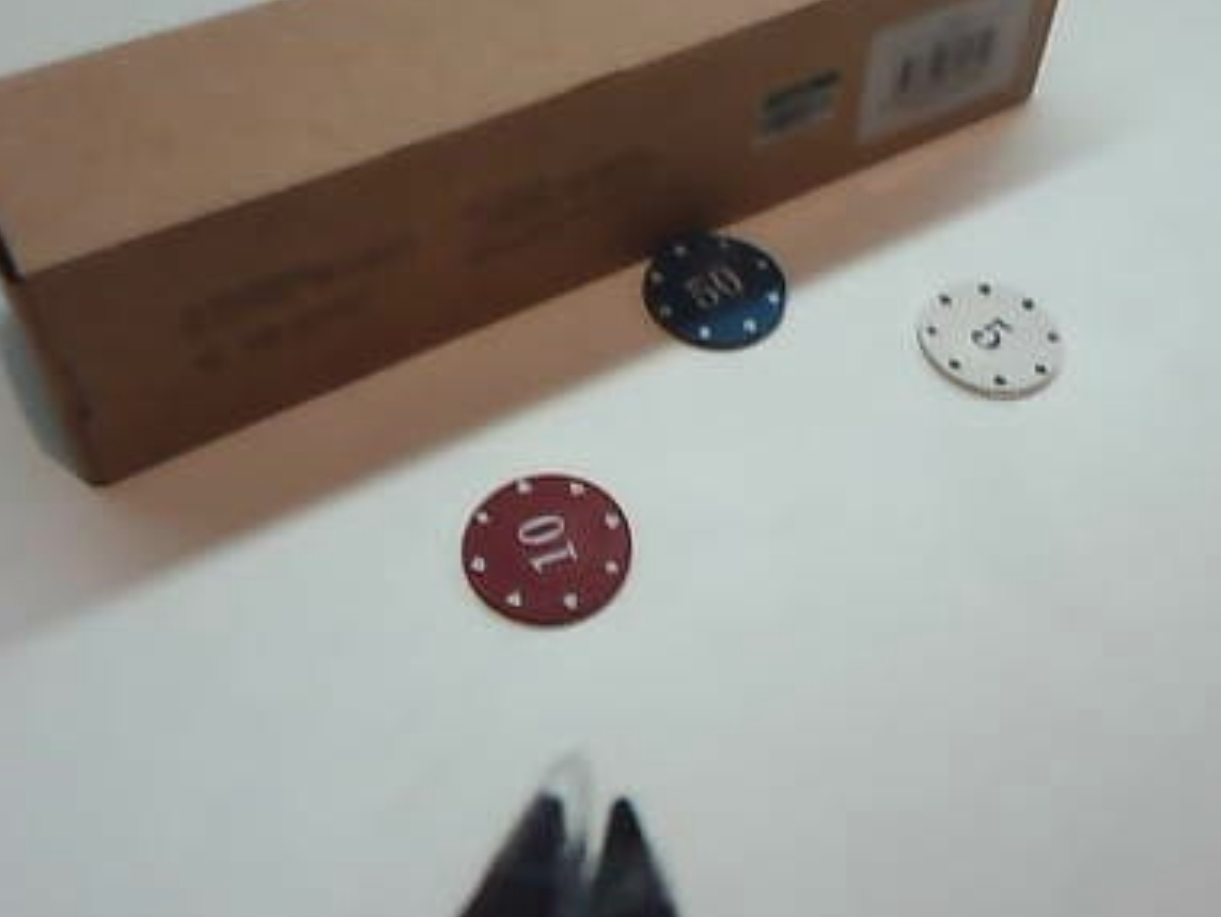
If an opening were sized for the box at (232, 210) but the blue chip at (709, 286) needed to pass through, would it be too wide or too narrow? too wide
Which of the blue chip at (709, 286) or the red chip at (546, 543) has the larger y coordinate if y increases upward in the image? the blue chip
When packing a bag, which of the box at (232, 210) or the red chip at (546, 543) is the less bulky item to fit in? the red chip
